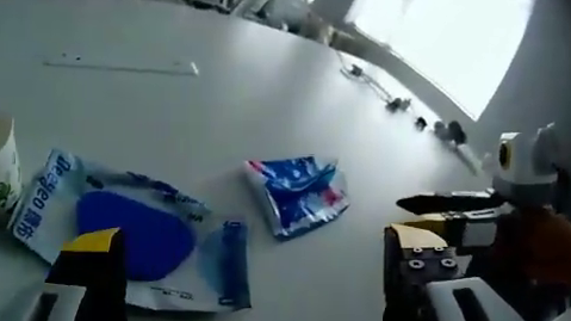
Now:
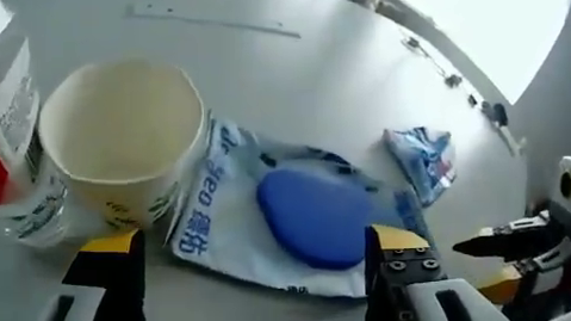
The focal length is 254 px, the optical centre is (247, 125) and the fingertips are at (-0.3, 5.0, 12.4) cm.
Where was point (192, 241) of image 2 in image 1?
[25, 229]
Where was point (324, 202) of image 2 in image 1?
[132, 221]
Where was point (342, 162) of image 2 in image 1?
[169, 191]
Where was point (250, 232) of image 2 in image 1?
[65, 233]
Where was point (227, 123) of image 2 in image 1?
[64, 153]
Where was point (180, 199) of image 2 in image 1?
[21, 200]
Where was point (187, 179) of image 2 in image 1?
[26, 188]
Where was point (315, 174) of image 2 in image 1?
[137, 199]
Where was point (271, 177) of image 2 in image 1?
[91, 195]
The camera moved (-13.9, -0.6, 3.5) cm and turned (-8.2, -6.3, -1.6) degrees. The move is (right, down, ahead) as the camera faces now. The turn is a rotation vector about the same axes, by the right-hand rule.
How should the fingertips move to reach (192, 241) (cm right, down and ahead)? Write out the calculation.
In image 1: (25, 229)
Lens distortion: too large to triangulate
Depth by eye ≈ 13.1 cm
Right of the camera ≈ -3.2 cm
Down from the camera ≈ 6.6 cm
From the fingertips = (right, down, depth) - fingertips = (-3.2, 6.6, 13.1) - (-0.3, 5.0, 12.4) = (-2.9, 1.6, 0.7) cm
Between the fingers? maybe
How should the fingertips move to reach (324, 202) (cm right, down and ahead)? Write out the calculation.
In image 1: (132, 221)
Lens distortion: too large to triangulate
Depth by eye ≈ 18.0 cm
Right of the camera ≈ 5.9 cm
Down from the camera ≈ 5.8 cm
From the fingertips = (right, down, depth) - fingertips = (5.9, 5.8, 18.0) - (-0.3, 5.0, 12.4) = (6.2, 0.8, 5.6) cm
Between the fingers? no
